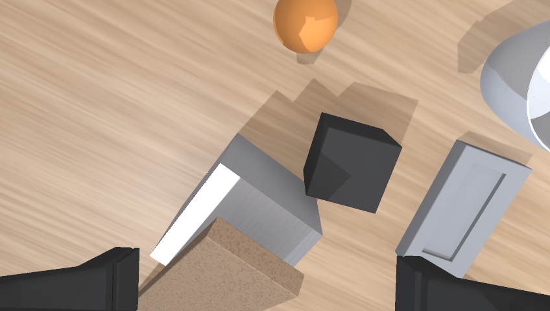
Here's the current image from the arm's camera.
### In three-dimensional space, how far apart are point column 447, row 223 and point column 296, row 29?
~19.7 centimetres

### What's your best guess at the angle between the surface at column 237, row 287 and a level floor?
~29°

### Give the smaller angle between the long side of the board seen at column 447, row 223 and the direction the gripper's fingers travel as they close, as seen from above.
~72°

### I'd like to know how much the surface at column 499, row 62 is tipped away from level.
~79°

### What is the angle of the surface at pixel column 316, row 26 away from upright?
~68°

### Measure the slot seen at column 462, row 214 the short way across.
~2.8 centimetres

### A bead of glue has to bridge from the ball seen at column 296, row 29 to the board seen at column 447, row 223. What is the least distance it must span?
~12.9 centimetres

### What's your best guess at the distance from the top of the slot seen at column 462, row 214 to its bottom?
~0.4 centimetres

